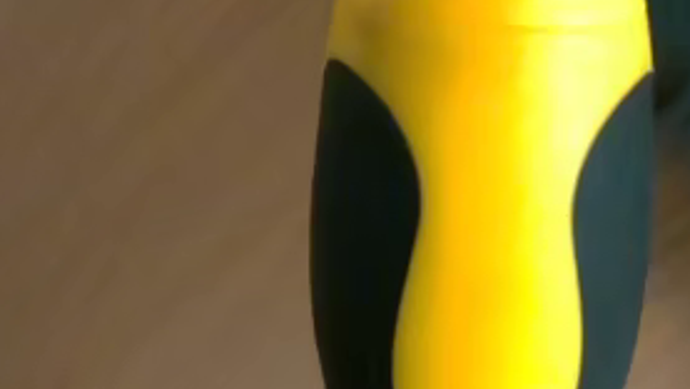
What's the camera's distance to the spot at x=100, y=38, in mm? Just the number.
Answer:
301
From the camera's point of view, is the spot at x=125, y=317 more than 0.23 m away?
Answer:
Yes.
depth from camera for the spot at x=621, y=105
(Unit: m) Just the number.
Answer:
0.06
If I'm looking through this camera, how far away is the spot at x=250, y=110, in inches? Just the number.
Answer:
12
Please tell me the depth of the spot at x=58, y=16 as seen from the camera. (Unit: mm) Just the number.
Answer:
303
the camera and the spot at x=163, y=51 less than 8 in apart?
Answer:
No.
